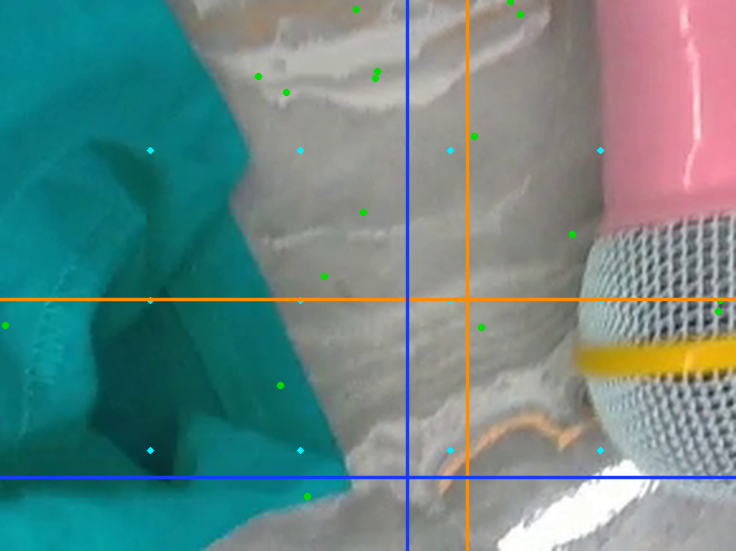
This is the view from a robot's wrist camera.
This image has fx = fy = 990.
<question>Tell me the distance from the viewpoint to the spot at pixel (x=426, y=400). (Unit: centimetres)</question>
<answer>20.3</answer>
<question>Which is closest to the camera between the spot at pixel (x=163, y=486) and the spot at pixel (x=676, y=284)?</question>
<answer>spot at pixel (x=676, y=284)</answer>
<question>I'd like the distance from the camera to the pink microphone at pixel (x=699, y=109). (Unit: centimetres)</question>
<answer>16.7</answer>
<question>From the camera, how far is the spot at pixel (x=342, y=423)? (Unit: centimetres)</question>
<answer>20.2</answer>
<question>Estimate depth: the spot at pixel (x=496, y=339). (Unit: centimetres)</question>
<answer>20.3</answer>
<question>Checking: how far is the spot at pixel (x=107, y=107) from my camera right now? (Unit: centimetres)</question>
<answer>19.5</answer>
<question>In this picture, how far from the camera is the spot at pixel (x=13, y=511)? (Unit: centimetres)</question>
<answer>19.3</answer>
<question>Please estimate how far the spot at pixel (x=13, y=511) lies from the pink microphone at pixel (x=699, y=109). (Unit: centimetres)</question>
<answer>14.8</answer>
